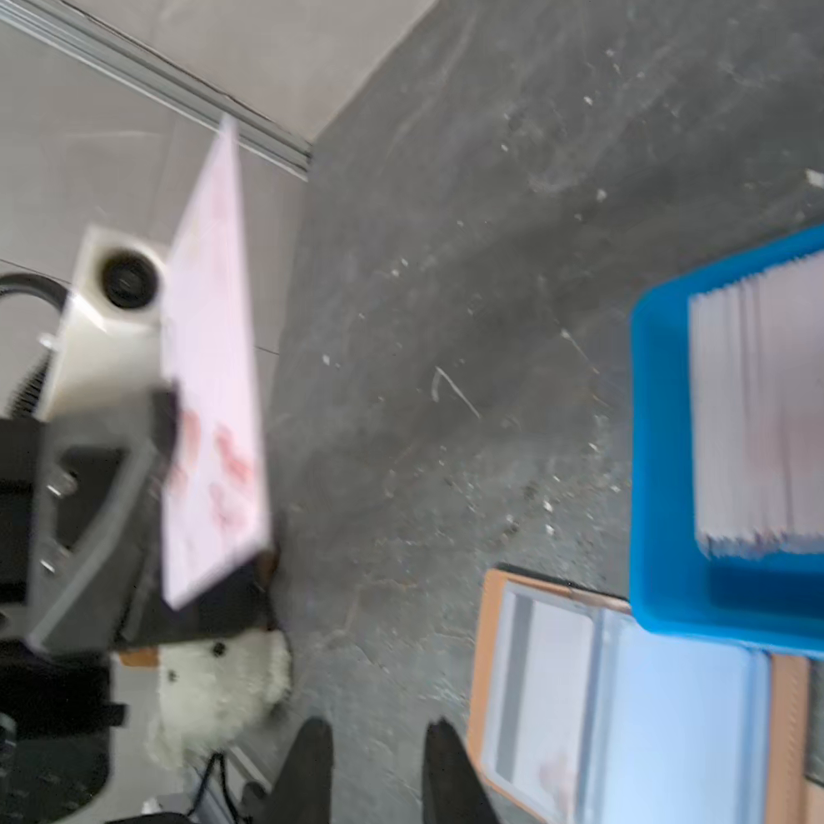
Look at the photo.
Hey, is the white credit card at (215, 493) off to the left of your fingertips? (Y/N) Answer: Y
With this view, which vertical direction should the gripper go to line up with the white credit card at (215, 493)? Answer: Up
